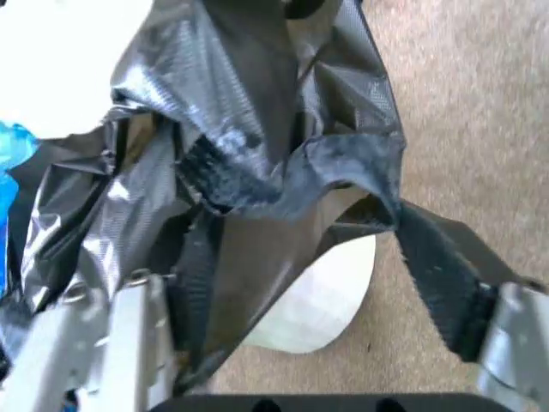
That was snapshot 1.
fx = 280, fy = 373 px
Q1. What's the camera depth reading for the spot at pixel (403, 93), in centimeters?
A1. 39.2 cm

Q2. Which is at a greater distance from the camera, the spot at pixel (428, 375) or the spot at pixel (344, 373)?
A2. the spot at pixel (344, 373)

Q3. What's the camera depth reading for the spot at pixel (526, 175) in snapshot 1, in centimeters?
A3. 26.5 cm

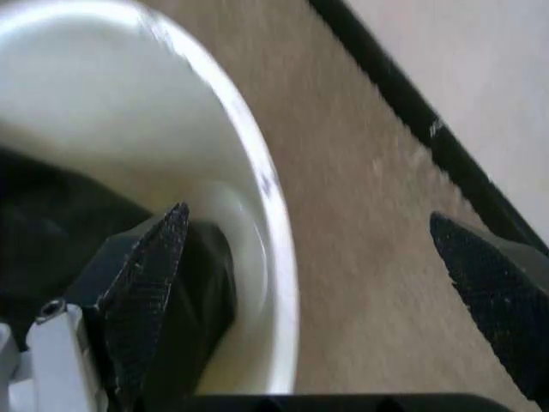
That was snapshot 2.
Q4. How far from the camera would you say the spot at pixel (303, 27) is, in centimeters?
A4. 42.7 cm

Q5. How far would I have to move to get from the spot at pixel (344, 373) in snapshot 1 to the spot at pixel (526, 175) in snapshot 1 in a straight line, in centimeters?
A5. 23.6 cm

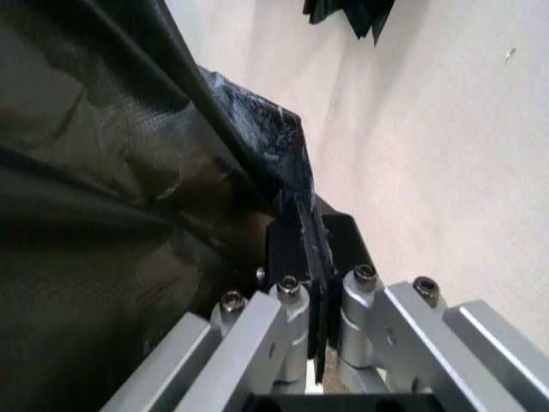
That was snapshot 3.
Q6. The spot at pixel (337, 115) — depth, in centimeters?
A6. 40.2 cm

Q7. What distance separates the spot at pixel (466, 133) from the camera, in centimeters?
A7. 29.2 cm

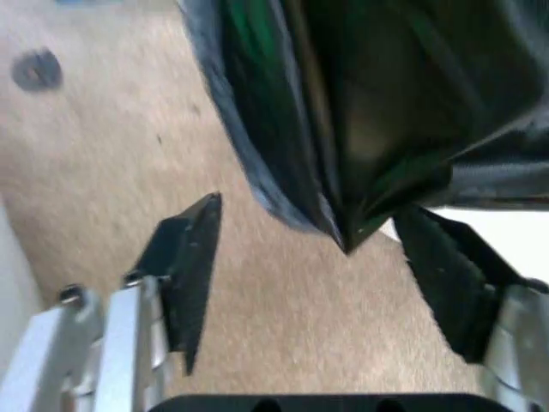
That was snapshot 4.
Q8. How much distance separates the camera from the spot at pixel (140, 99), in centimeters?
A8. 46.5 cm

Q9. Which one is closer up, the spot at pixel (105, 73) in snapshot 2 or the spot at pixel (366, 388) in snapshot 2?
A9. the spot at pixel (105, 73) in snapshot 2

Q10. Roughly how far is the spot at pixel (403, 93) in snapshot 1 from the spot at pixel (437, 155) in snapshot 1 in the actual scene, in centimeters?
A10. 9.6 cm

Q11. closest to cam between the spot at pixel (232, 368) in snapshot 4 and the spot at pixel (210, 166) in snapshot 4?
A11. the spot at pixel (232, 368) in snapshot 4

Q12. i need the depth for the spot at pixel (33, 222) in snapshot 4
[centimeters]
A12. 35.9 cm

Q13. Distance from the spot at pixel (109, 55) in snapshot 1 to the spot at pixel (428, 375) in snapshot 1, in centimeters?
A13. 65.0 cm

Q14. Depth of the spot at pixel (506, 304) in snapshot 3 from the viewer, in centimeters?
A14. 31.0 cm

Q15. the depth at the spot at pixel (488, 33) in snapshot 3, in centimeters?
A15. 25.6 cm

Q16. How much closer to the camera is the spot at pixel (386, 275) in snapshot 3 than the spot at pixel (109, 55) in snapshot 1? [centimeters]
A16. 12.6 cm

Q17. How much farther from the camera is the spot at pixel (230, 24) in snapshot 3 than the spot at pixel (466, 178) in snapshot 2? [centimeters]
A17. 14.8 cm

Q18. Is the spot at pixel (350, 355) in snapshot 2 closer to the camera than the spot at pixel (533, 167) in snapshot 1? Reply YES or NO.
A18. NO

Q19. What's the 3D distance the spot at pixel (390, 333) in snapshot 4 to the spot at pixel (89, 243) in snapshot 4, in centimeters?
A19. 47.6 cm

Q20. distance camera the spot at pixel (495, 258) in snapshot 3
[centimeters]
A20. 30.6 cm

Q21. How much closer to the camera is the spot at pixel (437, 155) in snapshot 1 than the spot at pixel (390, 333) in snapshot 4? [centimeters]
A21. 13.7 cm

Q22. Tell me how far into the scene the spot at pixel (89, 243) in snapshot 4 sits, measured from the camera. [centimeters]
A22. 36.8 cm

